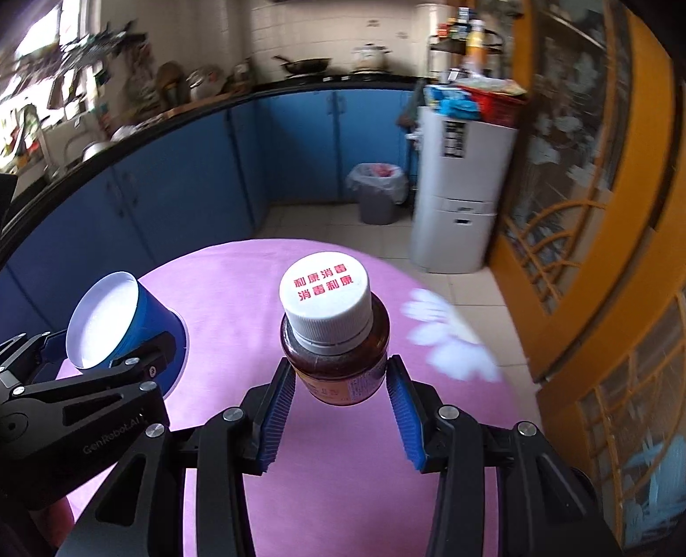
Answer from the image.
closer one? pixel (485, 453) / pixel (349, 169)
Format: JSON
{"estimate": "pixel (485, 453)"}

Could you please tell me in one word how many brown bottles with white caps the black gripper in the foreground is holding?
One

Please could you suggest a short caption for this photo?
Gripper holding a bottle in a kitchen

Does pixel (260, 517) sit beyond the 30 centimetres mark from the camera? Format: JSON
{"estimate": false}

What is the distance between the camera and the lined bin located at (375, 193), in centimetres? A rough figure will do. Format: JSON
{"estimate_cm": 135}

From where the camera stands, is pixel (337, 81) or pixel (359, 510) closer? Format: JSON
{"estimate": "pixel (359, 510)"}

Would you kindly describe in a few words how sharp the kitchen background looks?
Slightly blurry and distorted

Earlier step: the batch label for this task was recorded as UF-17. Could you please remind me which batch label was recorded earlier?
UF-17

